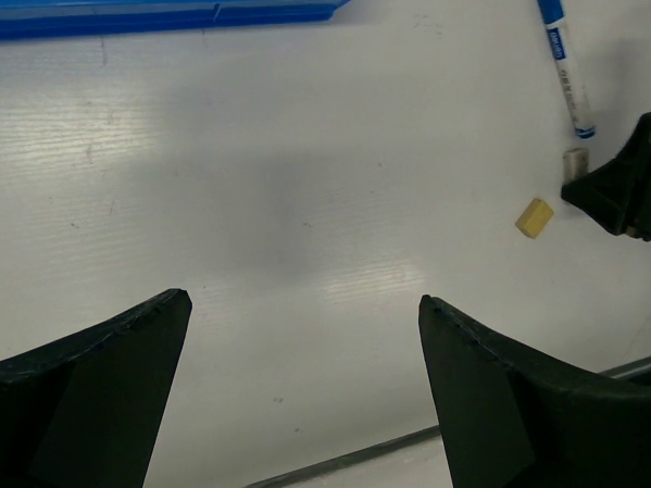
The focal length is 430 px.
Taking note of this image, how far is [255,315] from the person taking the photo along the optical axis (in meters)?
0.350

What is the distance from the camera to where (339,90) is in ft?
1.074

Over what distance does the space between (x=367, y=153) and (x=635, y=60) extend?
0.291 m

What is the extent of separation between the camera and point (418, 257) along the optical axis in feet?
1.273

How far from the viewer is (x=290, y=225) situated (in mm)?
340

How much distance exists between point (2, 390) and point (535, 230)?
17.03 inches

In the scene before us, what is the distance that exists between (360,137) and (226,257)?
141 millimetres

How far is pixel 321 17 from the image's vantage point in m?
0.305

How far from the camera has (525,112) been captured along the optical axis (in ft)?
1.274

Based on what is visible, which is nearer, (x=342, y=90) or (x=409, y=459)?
(x=342, y=90)

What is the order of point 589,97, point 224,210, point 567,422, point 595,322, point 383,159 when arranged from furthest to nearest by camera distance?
point 595,322
point 589,97
point 383,159
point 224,210
point 567,422

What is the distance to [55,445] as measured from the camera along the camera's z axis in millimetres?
75

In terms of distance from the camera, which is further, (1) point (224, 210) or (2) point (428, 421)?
(2) point (428, 421)

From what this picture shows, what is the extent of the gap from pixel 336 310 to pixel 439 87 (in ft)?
0.675

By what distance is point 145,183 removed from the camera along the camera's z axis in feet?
0.976

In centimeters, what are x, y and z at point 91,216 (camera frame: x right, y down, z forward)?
(-16.2, -1.9, 29.1)

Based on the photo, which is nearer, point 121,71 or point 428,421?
point 121,71

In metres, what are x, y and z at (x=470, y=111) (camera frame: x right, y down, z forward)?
(0.124, -0.114, 0.369)

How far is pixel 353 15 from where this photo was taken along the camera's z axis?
0.317 metres

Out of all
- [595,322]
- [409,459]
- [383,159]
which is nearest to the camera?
[383,159]

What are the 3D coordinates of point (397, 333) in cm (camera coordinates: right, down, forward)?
(6.7, 8.4, 40.1)

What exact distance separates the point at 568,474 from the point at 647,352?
2.012 feet

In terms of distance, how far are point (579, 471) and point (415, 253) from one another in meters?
0.329
